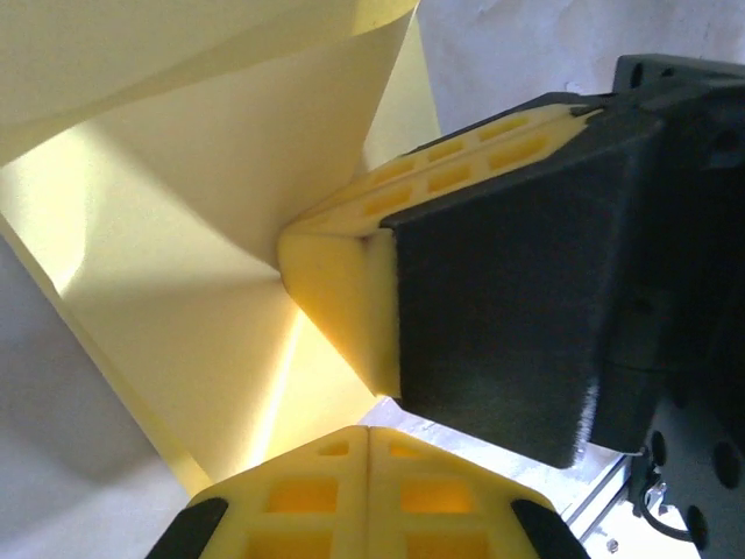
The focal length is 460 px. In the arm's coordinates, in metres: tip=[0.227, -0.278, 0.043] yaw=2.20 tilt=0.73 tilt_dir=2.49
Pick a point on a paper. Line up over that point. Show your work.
Paper: at (154, 179)
Spot straight below the gripper: (295, 397)
Error right in the picture ≈ -0.028 m
Error up in the picture ≈ 0.054 m
Picture right, in the arm's axes = (cos(yaw), sin(yaw)) = (cos(2.20), sin(2.20)) = (-0.589, 0.808)
Picture up, in the arm's axes = (-sin(yaw), cos(yaw)) = (-0.808, -0.589)
Move = error right * picture right + error up * picture up = -0.028 * (-0.589, 0.808) + 0.054 * (-0.808, -0.589) = (-0.027, -0.054) m
Target = tip + move = (0.227, -0.278) + (-0.027, -0.054) = (0.200, -0.332) m
Distance to move = sqrt((-0.027)^2 + (-0.054)^2) = 0.060 m
Lined up already (within 0.02 m)? 0.060 >= 0.02, so no
